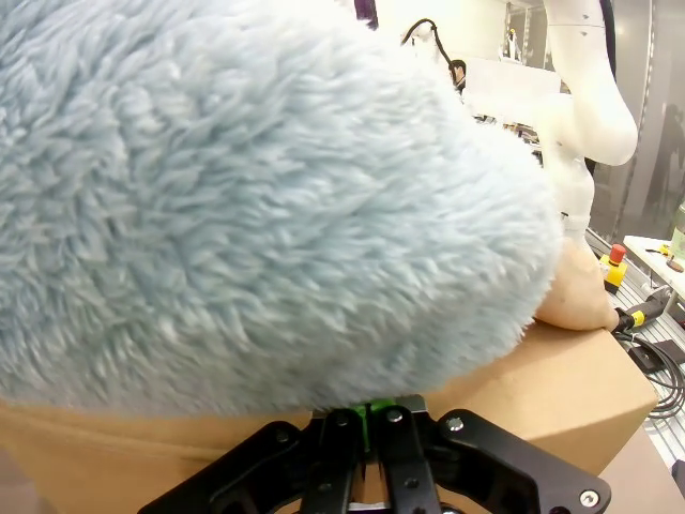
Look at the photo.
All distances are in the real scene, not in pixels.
The straight-line distance between the point at (526, 78) and the point at (621, 296) is 1691 mm.
The point at (526, 78) has a depth from the camera of 1900 mm.
The picture puts the point at (488, 441) at a depth of 91 mm.
Of the point at (279, 438) and the point at (621, 296), the one farther from the camera is the point at (621, 296).
Between the point at (521, 486) and the point at (566, 147), the one more in the foreground is the point at (521, 486).
From the look of it, the point at (340, 489) is 79 mm from the camera.
